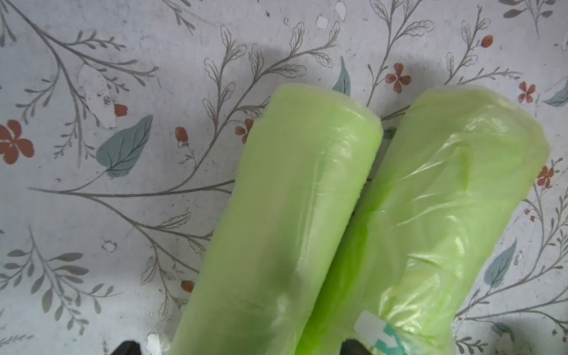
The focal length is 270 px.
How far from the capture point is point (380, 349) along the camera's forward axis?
113 millimetres

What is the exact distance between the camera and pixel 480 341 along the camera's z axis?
179mm

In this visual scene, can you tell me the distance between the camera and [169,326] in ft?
0.421

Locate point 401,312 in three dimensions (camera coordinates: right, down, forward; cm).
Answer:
(4.9, 5.4, 12.0)

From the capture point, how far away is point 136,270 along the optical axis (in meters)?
0.124

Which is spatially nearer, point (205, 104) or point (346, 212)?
point (346, 212)

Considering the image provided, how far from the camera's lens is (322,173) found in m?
0.101

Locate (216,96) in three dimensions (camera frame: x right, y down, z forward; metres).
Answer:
(-0.034, -0.037, 0.133)

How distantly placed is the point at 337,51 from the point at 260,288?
0.117m

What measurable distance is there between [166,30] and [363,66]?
0.099 metres

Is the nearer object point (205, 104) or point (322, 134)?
point (322, 134)

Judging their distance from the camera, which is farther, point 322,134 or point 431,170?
point 431,170

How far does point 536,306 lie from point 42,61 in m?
0.301

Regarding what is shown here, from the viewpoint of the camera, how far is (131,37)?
0.123m

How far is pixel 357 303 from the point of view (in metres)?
0.122

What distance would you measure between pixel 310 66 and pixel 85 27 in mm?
106

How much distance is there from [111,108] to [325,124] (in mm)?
97

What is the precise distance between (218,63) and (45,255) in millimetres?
118

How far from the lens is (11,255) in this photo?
0.357 ft

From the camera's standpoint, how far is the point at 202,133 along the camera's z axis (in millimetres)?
132

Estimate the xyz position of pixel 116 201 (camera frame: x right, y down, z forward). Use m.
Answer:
(-0.080, 0.011, 0.121)
